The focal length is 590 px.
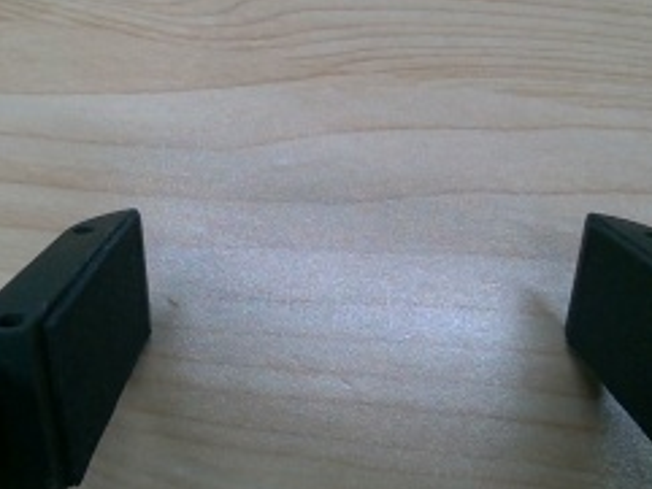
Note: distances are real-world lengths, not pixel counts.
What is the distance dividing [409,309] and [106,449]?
2.20 inches

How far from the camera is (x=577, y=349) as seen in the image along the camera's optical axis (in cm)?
10.2

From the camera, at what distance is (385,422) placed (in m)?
0.097

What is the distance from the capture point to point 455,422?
9.8 centimetres

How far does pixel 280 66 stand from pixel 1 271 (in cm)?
7.1

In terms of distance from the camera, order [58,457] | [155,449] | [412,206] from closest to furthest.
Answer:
[58,457]
[155,449]
[412,206]

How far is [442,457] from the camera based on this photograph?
95mm

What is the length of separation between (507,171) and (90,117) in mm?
88

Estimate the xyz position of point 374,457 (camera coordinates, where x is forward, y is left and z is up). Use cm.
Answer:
(9.5, -0.8, -3.4)

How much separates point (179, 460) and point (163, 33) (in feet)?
0.306

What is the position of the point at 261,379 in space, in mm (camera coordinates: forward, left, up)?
(100, 11, -23)

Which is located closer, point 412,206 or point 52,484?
point 52,484

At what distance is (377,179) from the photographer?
11.8 cm

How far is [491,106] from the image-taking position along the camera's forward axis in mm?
127

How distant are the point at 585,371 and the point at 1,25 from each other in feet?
0.473

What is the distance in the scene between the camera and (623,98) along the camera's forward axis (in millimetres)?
129

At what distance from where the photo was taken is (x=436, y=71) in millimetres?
131

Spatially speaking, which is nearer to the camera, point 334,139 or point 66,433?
point 66,433

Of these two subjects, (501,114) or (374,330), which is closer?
(374,330)

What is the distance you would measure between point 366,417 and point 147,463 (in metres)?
0.036

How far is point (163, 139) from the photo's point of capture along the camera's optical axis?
121mm

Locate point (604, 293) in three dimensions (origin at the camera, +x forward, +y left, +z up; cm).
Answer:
(8.3, -3.9, -0.7)

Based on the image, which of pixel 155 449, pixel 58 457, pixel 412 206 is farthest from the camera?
pixel 412 206
